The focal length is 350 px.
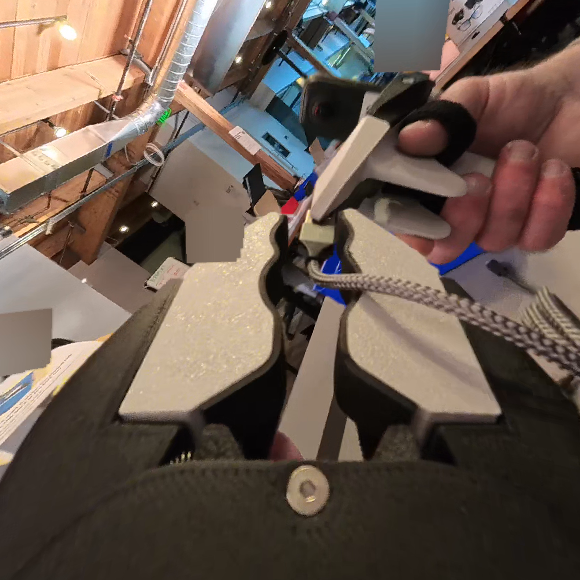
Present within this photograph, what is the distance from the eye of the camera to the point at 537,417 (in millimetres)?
63

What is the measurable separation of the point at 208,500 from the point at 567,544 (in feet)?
0.153

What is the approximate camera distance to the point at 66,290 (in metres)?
4.544

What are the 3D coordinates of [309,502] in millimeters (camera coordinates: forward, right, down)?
(56, 3, 30)

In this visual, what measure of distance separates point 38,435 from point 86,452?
0.033ft

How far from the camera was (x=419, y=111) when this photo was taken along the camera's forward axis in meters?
0.156

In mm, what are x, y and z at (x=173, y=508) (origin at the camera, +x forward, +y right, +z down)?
(53, -15, 28)

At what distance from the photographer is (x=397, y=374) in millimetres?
71

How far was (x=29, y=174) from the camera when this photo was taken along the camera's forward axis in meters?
3.107

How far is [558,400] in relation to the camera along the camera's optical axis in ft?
0.212

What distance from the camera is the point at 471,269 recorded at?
1.424 feet

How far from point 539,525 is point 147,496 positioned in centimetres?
5.2

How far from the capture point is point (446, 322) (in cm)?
8.0

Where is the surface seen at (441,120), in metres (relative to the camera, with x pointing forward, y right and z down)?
(0.153, 0.072, -0.081)

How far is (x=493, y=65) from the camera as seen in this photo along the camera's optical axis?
143.8 cm
